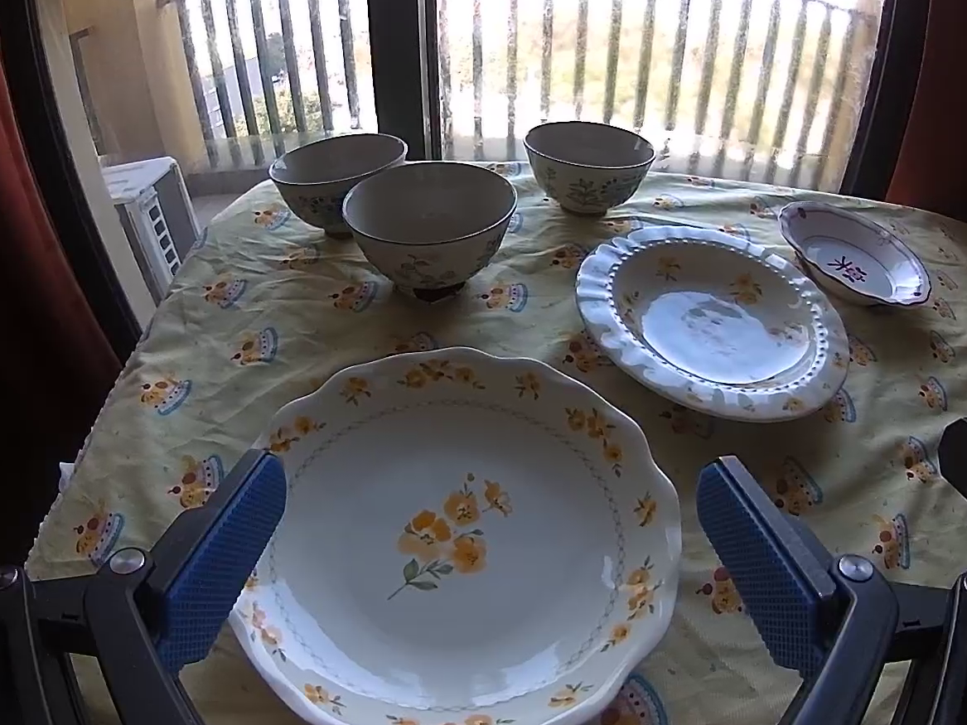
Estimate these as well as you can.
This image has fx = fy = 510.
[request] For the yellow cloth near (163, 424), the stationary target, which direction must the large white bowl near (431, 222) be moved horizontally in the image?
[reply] Left
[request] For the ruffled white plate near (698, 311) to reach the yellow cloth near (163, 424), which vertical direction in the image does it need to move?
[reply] Down
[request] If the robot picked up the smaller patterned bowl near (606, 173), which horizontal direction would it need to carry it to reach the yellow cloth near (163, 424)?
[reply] Left
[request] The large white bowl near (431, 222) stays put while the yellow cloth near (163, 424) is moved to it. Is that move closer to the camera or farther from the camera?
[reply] Farther
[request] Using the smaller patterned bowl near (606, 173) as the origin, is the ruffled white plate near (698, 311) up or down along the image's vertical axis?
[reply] Down
